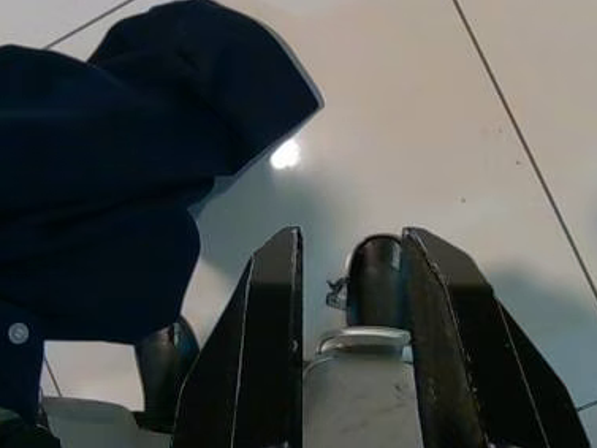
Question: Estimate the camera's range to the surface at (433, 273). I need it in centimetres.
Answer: 9.3 centimetres

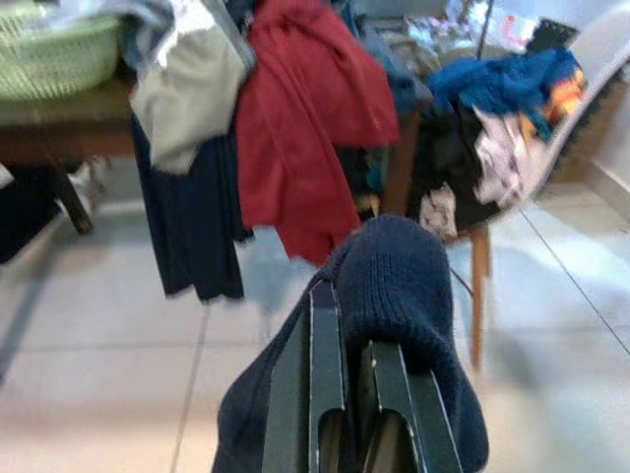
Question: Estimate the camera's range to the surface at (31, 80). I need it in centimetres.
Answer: 57.7 centimetres

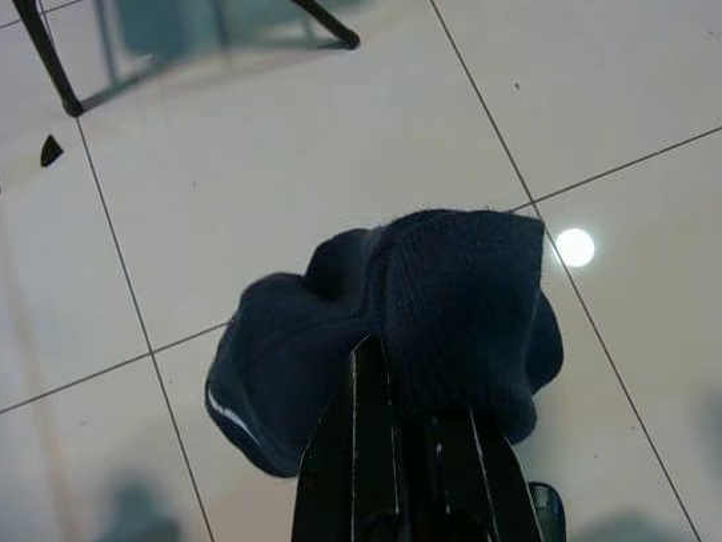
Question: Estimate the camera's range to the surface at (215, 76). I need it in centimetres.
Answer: 82.1 centimetres

